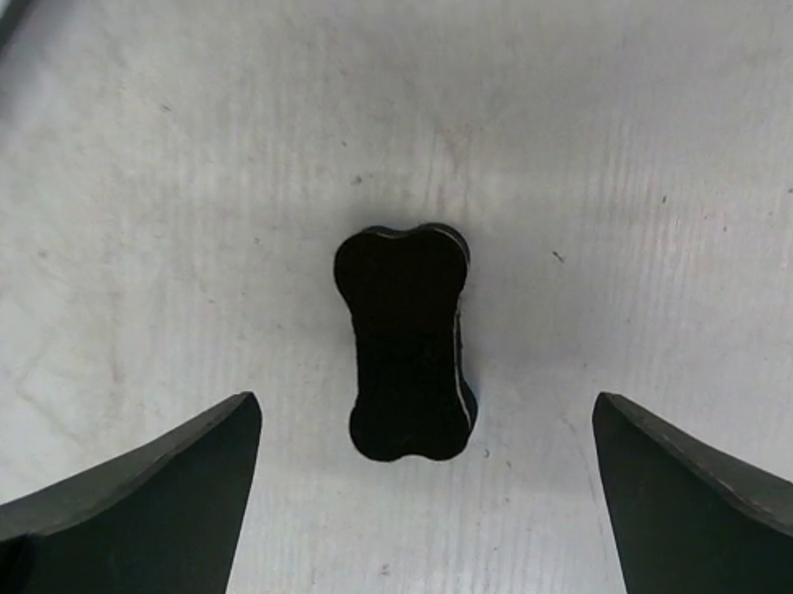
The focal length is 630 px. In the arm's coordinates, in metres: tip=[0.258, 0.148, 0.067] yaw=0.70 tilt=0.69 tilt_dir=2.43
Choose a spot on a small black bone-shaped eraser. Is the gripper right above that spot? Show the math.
Small black bone-shaped eraser: at (404, 346)
Where the gripper would land: (444, 369)
Gap right in the picture ≈ -0.012 m
Gap up in the picture ≈ 0.007 m
Picture right, in the arm's axes = (cos(yaw), sin(yaw)) = (cos(0.70), sin(0.70)) = (0.765, 0.644)
Picture up, in the arm's axes = (-sin(yaw), cos(yaw)) = (-0.644, 0.765)
Move = gap right × picture right + gap up × picture up = -0.012 × (0.765, 0.644) + 0.007 × (-0.644, 0.765) = (-0.014, -0.002) m
Target = tip + move = (0.258, 0.148) + (-0.014, -0.002) = (0.244, 0.146) m
Length of the move = √((-0.014)² + (-0.002)²) = 0.014 m
Lined up (within 0.02 m)? 0.014 < 0.02, so yes
